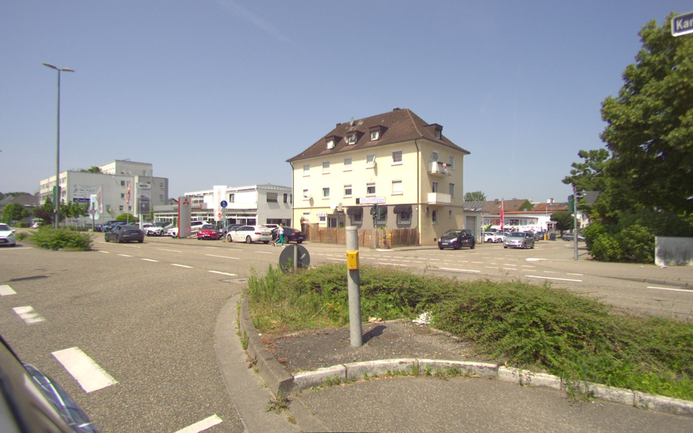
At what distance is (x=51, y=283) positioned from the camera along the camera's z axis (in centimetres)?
887

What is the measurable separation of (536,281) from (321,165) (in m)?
33.4

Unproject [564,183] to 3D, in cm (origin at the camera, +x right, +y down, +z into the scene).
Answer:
(2282, -315, 3681)

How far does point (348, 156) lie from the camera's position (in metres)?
39.1

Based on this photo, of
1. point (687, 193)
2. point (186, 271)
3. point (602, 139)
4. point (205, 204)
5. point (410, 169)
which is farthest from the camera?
point (205, 204)

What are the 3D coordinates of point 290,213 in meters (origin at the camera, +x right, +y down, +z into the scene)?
(-7.76, -0.28, 54.83)

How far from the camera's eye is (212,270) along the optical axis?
1222 cm

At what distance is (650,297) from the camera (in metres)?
8.48

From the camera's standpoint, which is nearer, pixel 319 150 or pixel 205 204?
pixel 319 150

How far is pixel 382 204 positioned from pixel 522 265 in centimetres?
1983

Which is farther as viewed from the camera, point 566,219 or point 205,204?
point 566,219

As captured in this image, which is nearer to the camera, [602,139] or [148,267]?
[148,267]

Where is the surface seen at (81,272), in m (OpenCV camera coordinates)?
(-7.72, 1.65, 10.70)

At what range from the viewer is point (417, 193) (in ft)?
109

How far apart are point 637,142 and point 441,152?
20.9m

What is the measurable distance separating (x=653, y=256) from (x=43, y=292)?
19.6 m

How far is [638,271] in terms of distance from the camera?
12723 millimetres

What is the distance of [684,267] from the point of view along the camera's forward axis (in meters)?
13.0

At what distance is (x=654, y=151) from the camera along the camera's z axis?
47.8 ft

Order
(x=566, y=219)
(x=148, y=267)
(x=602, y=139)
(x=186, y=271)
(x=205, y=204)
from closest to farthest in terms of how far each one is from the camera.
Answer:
1. (x=186, y=271)
2. (x=148, y=267)
3. (x=602, y=139)
4. (x=205, y=204)
5. (x=566, y=219)

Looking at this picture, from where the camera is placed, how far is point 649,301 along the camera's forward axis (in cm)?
799

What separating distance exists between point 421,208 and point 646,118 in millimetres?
20719

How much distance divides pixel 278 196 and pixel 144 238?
25948mm
